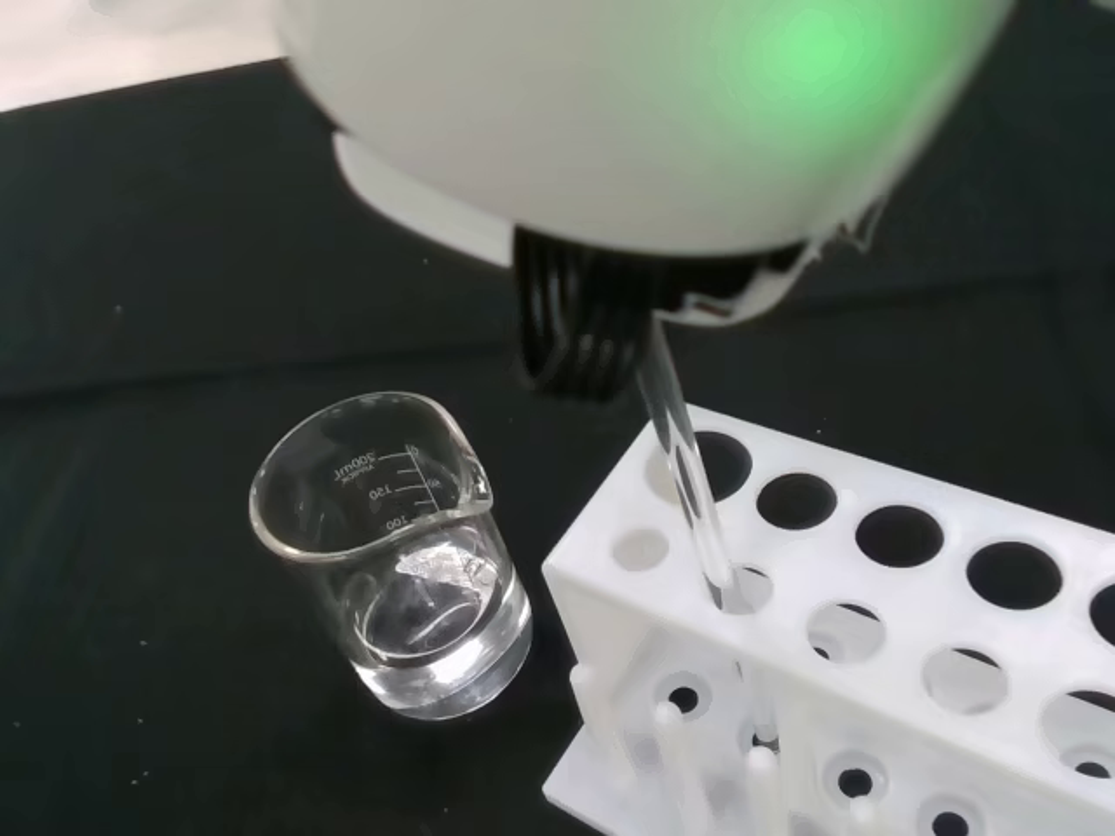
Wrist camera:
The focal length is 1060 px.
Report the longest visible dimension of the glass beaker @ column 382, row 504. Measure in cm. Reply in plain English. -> Based on the photo, the length of the glass beaker @ column 382, row 504 is estimated at 11.4 centimeters.
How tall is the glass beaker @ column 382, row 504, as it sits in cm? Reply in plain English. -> As it sits, the glass beaker @ column 382, row 504 is 10.1 centimeters tall.
